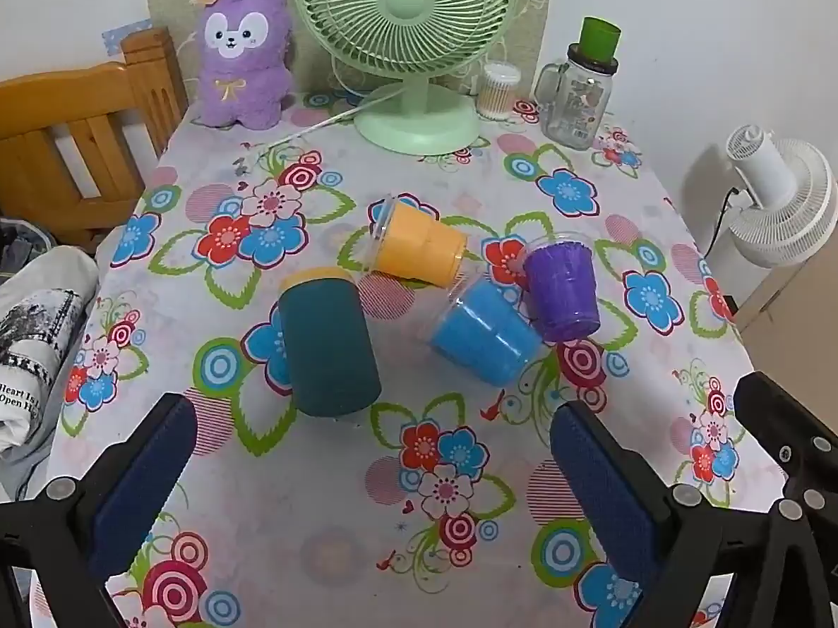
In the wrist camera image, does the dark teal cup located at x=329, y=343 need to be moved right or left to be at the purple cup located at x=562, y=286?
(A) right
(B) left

A

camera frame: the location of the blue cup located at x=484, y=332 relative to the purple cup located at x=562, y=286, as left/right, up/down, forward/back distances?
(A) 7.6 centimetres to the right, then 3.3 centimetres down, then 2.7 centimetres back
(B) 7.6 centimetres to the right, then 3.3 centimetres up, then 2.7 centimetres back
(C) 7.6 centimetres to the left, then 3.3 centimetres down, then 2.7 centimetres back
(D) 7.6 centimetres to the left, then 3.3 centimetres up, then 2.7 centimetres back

C

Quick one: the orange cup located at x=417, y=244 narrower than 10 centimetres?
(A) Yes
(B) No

A

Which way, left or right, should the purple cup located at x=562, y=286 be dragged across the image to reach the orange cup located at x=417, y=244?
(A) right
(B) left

B

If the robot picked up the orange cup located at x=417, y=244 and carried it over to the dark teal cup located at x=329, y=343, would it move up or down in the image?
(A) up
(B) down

B

